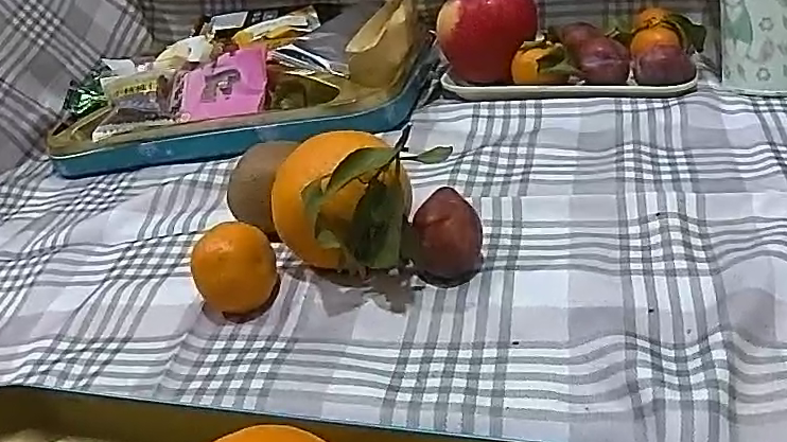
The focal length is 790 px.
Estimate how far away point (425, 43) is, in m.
0.60
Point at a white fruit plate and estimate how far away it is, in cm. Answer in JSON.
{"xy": [453, 87], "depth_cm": 55.8}
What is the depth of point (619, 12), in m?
0.62
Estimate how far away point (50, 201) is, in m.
0.54
